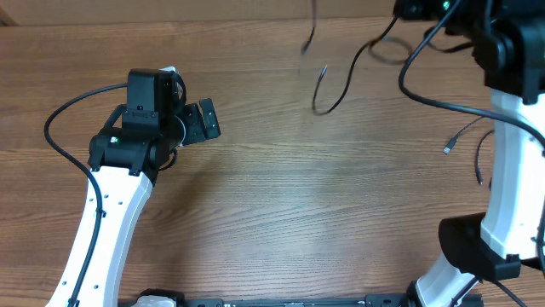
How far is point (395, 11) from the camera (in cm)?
49.1
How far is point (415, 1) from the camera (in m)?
0.465
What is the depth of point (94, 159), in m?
0.463
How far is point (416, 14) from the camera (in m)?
0.478
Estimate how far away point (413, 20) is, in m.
0.481
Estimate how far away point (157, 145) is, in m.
0.483
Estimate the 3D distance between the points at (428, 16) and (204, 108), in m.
0.370
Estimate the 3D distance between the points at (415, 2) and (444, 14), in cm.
4.0
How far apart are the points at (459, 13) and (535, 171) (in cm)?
18.3
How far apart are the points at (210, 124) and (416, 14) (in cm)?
35.9
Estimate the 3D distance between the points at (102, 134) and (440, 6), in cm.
42.8
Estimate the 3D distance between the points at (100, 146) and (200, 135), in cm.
19.8
